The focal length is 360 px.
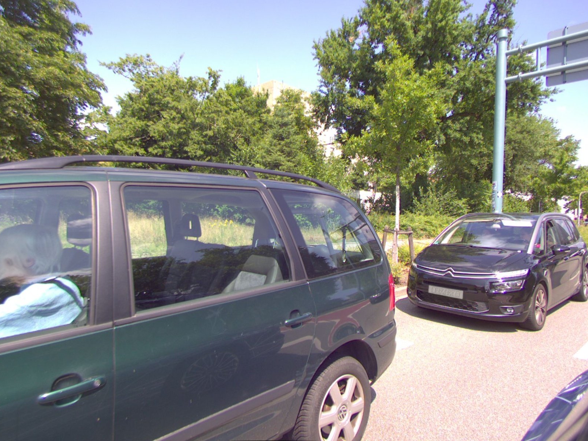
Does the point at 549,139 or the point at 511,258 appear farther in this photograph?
the point at 549,139

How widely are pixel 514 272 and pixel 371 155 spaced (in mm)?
4562

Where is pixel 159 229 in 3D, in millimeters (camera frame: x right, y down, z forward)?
(-605, 37, 1600)

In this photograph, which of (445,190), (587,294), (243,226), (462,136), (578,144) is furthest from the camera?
(578,144)

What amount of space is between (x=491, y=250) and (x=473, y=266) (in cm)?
47

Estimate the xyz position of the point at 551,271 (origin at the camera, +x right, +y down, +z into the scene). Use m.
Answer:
(3.73, 0.71, 5.54)

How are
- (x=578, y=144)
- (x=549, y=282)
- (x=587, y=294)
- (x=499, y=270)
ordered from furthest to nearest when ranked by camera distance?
(x=578, y=144), (x=587, y=294), (x=549, y=282), (x=499, y=270)

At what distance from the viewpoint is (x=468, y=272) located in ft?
16.9

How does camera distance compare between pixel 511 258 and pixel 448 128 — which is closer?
pixel 511 258

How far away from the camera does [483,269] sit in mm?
5061

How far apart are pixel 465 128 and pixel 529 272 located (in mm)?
21437

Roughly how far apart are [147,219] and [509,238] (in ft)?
26.4

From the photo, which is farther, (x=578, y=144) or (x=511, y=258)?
(x=578, y=144)

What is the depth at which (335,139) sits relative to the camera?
926 centimetres

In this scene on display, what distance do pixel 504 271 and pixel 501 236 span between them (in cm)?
321

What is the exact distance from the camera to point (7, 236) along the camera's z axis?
4.66 ft

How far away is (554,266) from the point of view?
18.6ft

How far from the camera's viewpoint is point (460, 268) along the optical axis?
523 cm

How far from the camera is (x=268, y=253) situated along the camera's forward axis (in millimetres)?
3751

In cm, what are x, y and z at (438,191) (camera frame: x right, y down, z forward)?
(952, -183, 2475)

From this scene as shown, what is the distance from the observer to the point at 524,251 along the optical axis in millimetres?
5311

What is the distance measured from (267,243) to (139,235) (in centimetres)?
212

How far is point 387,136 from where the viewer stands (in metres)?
8.75
